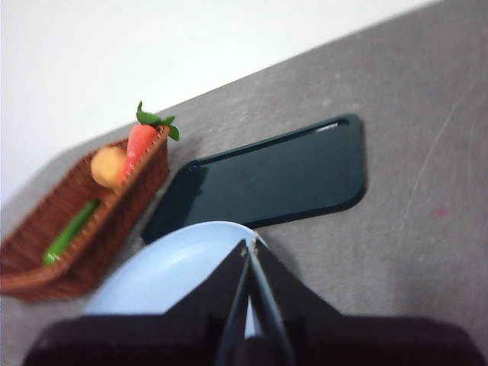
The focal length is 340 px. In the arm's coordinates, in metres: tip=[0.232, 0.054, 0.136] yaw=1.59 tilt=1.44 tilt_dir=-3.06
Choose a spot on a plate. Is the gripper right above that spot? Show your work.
Plate: at (164, 277)
Where the gripper would land: below the picture
Error right in the picture ≈ -0.149 m
Error up in the picture ≈ 0.163 m
Picture right, in the arm's axes = (cos(yaw), sin(yaw)) = (cos(1.59), sin(1.59)) = (-0.019, 1.000)
Picture up, in the arm's axes = (-sin(yaw), cos(yaw)) = (-1.000, -0.019)
Move = error right · picture right + error up · picture up = -0.149 · (-0.019, 1.000) + 0.163 · (-1.000, -0.019) = (-0.160, -0.152) m
Target = tip + move = (0.232, 0.054) + (-0.160, -0.152) = (0.072, -0.098) m
Distance to move = √((-0.160)² + (-0.152)²) = 0.221 m
Lined up (within 0.02 m)? 0.221 ≥ 0.02, so no
